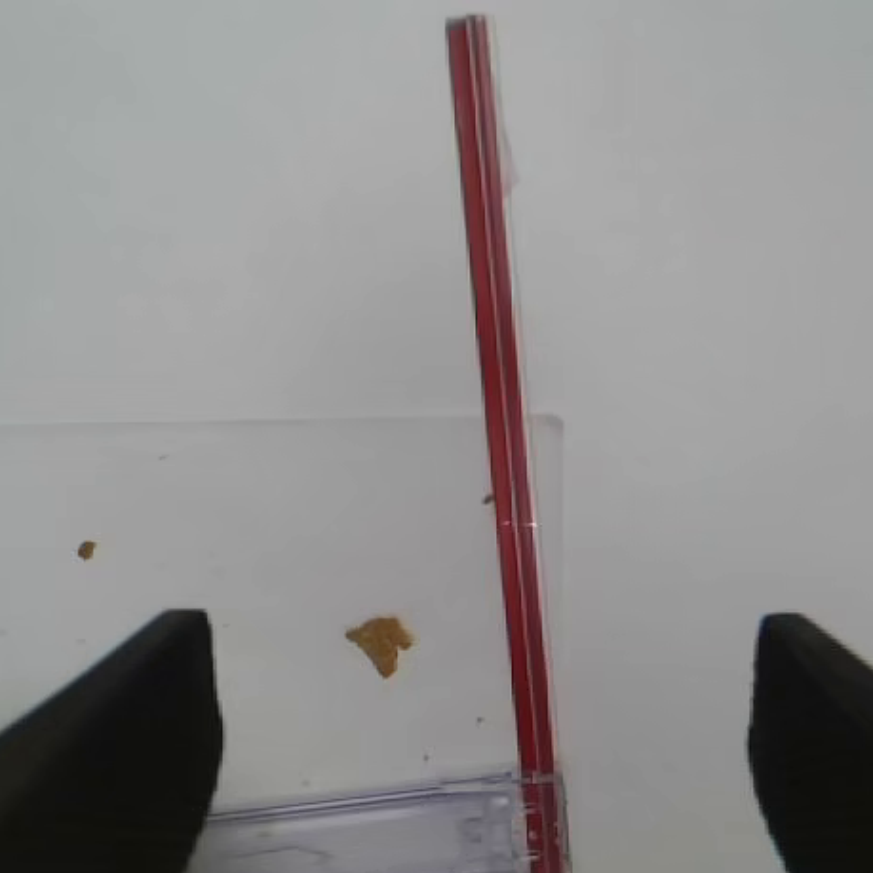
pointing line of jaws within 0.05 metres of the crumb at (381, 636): nope
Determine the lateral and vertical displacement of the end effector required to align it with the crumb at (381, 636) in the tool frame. left 0.029 metres, down 0.079 metres
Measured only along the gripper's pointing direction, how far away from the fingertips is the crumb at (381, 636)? 0.127 metres
